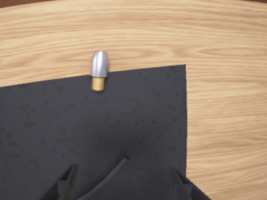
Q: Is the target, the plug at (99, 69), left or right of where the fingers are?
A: left
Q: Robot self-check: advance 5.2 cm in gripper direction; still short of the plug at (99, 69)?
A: yes
